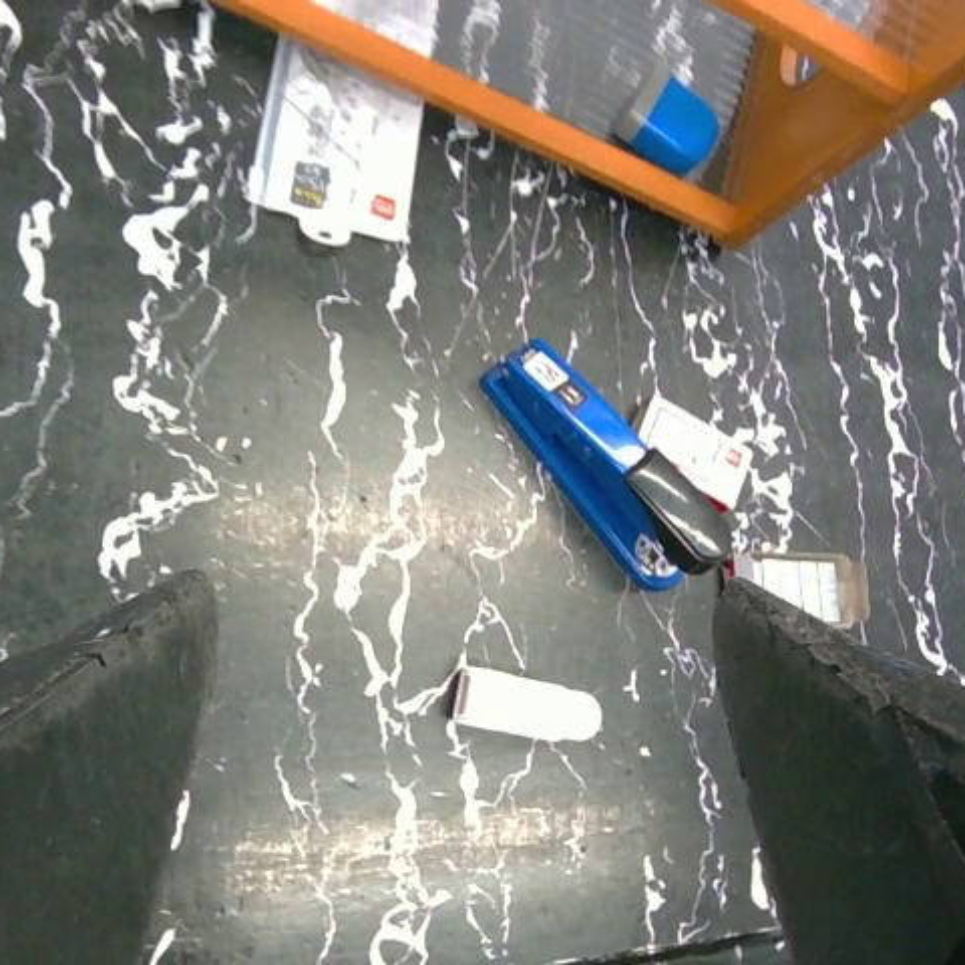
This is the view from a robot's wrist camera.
Looking at the image, how far left or right of the fingertips is the red-and-white box seen at <714, 461>?

5.3 inches to the right

How far past the fingertips, in the pointing direction, is the red-and-white box seen at <714, 461>?

9.4 inches

How far am I from the blue stapler seen at <660, 527>, measured at the fingertips?

11.6 inches

